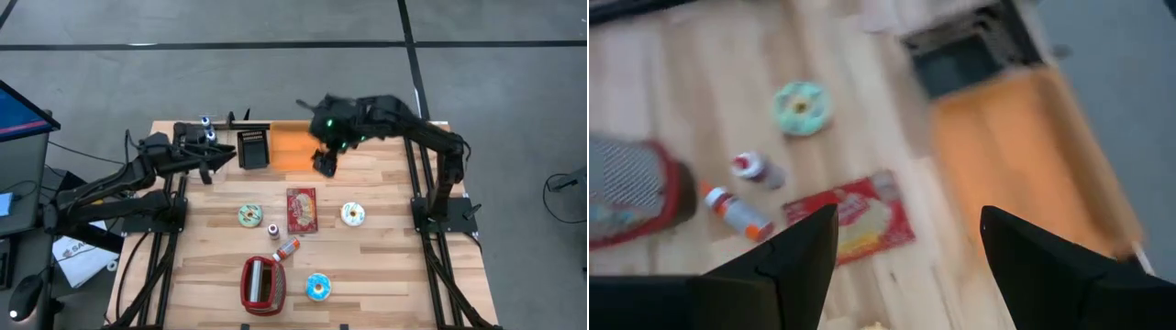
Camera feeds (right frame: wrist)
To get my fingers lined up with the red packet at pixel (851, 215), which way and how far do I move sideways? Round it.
left 6 cm
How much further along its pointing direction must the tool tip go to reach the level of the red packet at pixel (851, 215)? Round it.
27 cm
